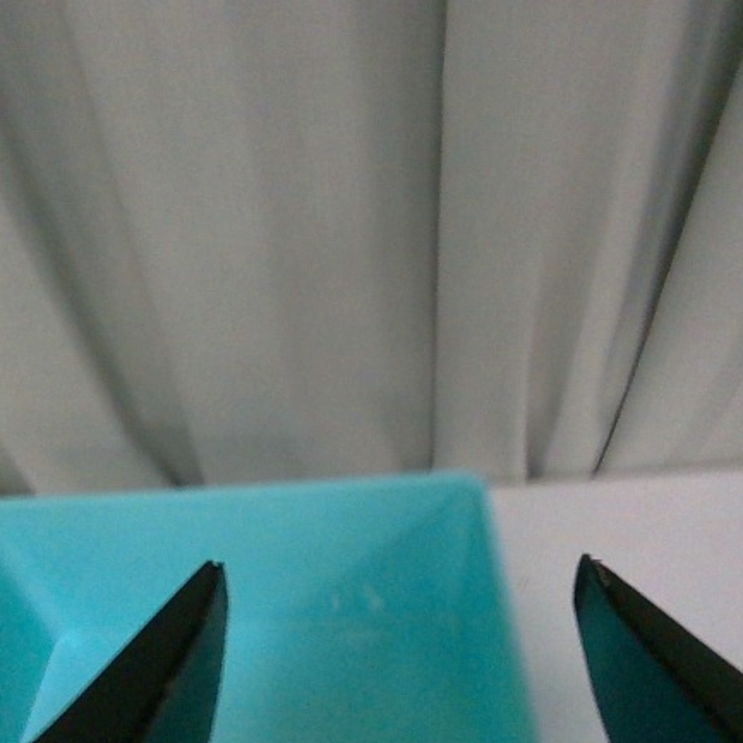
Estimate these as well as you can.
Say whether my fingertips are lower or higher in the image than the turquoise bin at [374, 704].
Higher.
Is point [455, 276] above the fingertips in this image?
Yes.
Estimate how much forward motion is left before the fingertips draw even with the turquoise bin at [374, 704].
14.4 cm.
